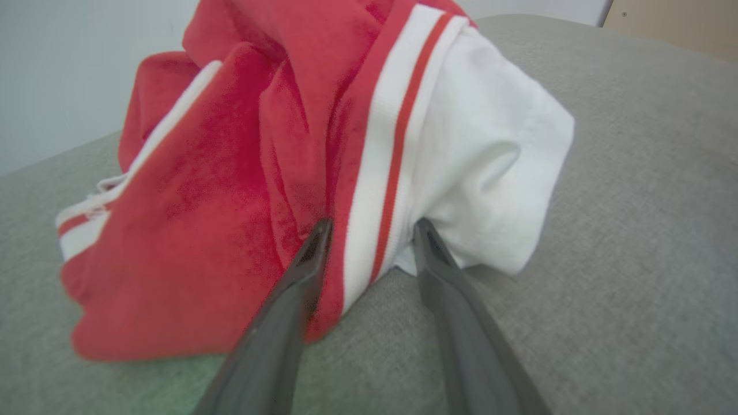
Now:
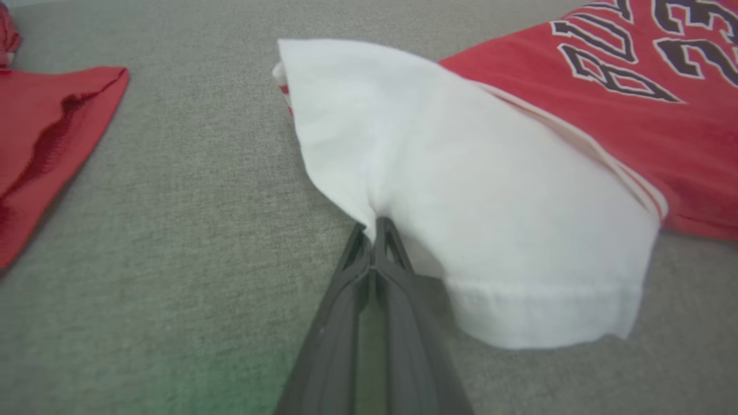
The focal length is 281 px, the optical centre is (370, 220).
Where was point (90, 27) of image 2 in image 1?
out of view
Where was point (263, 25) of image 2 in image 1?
out of view
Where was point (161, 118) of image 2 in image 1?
out of view
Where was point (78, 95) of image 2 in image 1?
out of view
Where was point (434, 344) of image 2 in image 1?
on the gripper
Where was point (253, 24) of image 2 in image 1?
out of view
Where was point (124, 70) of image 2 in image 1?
out of view
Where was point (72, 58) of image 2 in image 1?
out of view
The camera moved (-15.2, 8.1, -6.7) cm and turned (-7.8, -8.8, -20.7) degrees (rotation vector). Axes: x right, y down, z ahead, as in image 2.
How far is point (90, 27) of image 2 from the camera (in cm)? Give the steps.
In image 1: out of view, so can't triangulate
Depth ≈ 17.6 cm
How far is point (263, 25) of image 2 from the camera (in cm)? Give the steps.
In image 1: out of view, so can't triangulate
Depth ≈ 17.9 cm
